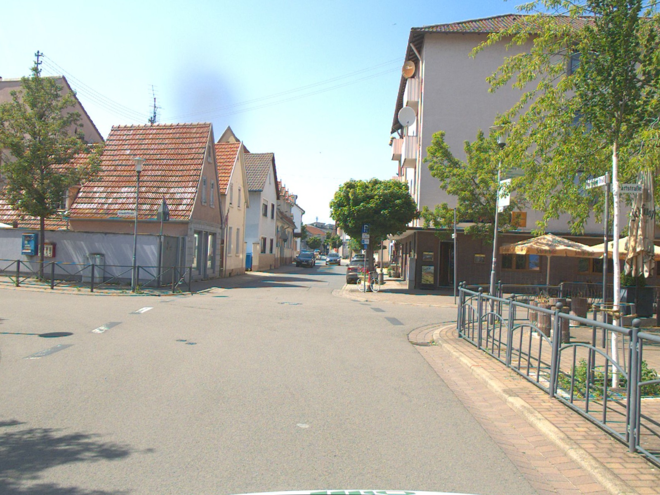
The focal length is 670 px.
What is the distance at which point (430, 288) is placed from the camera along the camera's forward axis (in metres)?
32.4

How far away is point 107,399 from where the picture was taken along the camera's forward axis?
7.32 meters

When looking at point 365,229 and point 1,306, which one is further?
point 365,229

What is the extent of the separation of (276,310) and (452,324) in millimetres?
4676

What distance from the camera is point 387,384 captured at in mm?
8166

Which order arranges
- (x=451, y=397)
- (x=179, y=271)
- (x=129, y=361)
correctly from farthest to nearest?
1. (x=179, y=271)
2. (x=129, y=361)
3. (x=451, y=397)

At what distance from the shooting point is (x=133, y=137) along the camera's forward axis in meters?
34.8

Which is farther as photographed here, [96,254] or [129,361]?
[96,254]

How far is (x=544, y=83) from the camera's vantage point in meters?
14.8

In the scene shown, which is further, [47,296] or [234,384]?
[47,296]

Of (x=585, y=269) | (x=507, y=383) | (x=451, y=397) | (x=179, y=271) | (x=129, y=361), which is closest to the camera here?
(x=451, y=397)

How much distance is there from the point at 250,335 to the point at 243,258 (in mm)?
31101

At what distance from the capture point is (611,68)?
813 cm

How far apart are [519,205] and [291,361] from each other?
24963mm

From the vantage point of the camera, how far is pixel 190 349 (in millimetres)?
11213

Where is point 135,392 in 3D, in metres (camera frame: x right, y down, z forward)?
(-2.25, 1.60, 7.71)

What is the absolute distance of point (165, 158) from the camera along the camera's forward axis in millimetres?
33196

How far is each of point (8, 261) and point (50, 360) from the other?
67.7ft

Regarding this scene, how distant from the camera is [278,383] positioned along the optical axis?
821cm

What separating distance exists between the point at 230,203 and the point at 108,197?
8.87 meters

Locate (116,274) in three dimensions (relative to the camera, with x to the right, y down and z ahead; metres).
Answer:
(-8.64, 1.06, 26.84)

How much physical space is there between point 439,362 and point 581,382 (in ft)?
9.13

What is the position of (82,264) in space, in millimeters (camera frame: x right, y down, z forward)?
(-10193, 656, 27353)
